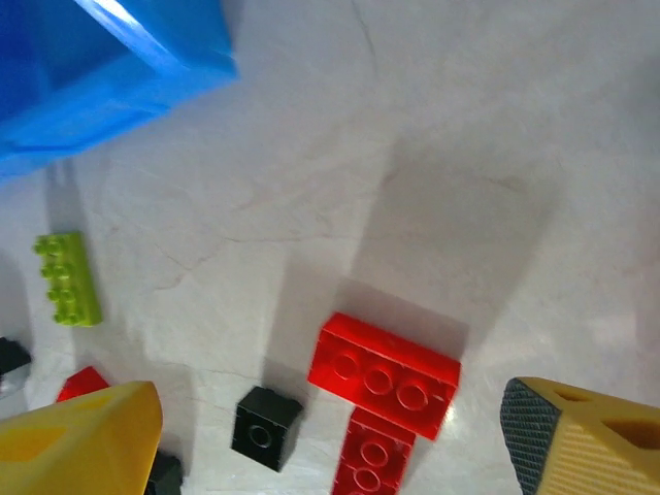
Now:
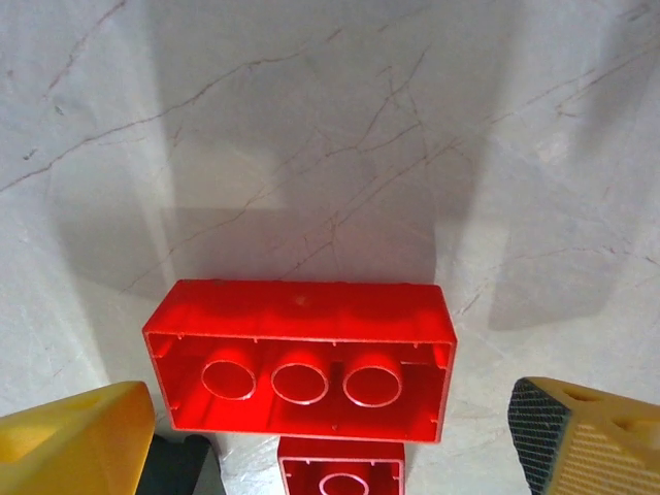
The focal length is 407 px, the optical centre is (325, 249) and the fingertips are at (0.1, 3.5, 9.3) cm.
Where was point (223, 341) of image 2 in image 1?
[351, 346]
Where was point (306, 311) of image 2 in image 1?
[394, 348]
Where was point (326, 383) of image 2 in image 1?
[390, 386]
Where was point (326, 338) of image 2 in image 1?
[399, 362]
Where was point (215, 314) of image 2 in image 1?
[352, 332]
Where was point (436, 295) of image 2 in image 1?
[454, 365]
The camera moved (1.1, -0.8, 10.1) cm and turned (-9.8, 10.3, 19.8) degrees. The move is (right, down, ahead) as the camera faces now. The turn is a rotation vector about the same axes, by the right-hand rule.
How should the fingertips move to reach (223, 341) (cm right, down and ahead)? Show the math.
Same point in image 1: (351, 346)
Lens distortion: small
Corrected for the turn = (351, 346) rotated by (9.8, -10.3, -19.8) degrees = (298, 274)
Disparity in x = 298 - 223 = 75 px
Pixels from centre = 298 - 325 = -27 px
Depth = (focal length × move right - pixels from centre × move ahead) / disparity = (407 × 1.1 - (-27) × 10.1) / 75 = (447.7 - (-272.7)) / 75 = 720.4 / 75 = 9.6 cm
Right of the camera = (x - centre x) × depth / focal length = (223 - 325) × 9.6 / 407 = -2.4 cm
Down from the camera = (y - centre y) × depth / focal length = (341 - 249) × 9.6 / 407 = 2.2 cm
From the fingertips = (right, down, depth) - fingertips = (-2.4, 2.2, 9.6) - (0.1, 3.5, 9.3) = (-2.5, -1.3, 0.3) cm
Between the fingers? maybe
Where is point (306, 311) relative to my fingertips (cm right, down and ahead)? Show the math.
Same point in image 1: (394, 348)
Lens distortion: small
Corrected for the turn = (394, 348) rotated by (9.8, -10.3, -19.8) degrees = (337, 261)
Disparity in y = 261 - 311 = -50 px
Pixels from centre = 261 - 249 = 12 px
Depth = (focal length × move down - pixels from centre × move ahead) / disparity = (407 × (-0.8) - 12 × 10.1) / (-50) = (-325.6 - 121.2) / (-50) = -446.8 / (-50) = 8.9 cm
Right of the camera = (x - centre x) × depth / focal length = (306 - 325) × 8.9 / 407 = -0.4 cm
Down from the camera = (y - centre y) × depth / focal length = (311 - 249) × 8.9 / 407 = 1.4 cm
From the fingertips = (right, down, depth) - fingertips = (-0.4, 1.4, 8.9) - (0.1, 3.5, 9.3) = (-0.5, -2.1, -0.4) cm
Between the fingers? no
